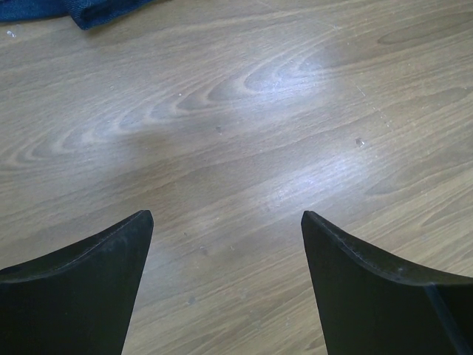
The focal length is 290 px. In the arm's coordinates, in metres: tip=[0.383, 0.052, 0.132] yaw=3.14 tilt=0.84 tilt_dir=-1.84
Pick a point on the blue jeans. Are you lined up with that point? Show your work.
Blue jeans: pixel (89, 14)
Going straight down, the gripper lands at: (195, 193)
Offset right in the image ≈ -0.075 m
Offset up in the image ≈ 0.129 m
Image right, in the arm's axes = (cos(yaw), sin(yaw)) = (cos(3.14), sin(3.14)) = (-1.000, 0.002)
Image up, in the arm's axes = (-sin(yaw), cos(yaw)) = (-0.002, -1.000)
Move = offset right × image right + offset up × image up = -0.075 × (-1.000, 0.002) + 0.129 × (-0.002, -1.000) = (0.075, -0.129) m
Goal = tip + move = (0.383, 0.052) + (0.075, -0.129) = (0.458, -0.077) m
Distance to move = √(0.075² + (-0.129)²) = 0.149 m
Lined up (within 0.02 m)? 0.149 ≥ 0.02, so no
